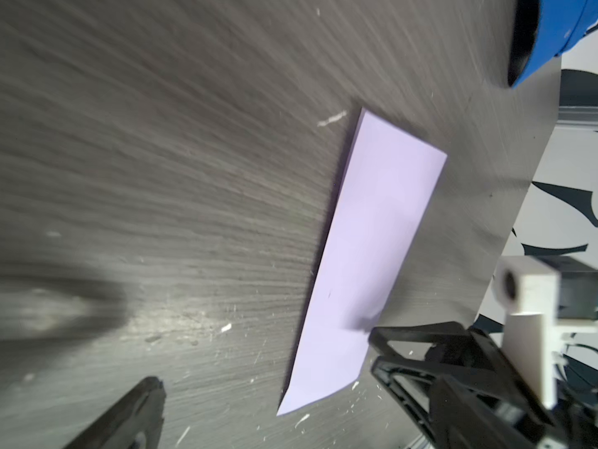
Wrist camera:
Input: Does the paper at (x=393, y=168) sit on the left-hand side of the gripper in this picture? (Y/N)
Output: N.
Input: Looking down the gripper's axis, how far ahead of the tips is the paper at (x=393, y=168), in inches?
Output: Roughly 5.6 inches.
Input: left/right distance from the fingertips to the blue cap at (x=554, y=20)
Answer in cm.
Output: 25.0 centimetres to the right.
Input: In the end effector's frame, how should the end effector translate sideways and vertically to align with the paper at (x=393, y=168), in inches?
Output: 3.0 inches to the right and 1.4 inches up.
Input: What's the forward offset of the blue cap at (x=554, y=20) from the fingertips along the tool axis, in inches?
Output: Roughly 10.0 inches.
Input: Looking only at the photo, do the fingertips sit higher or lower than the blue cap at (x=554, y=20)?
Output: Lower.
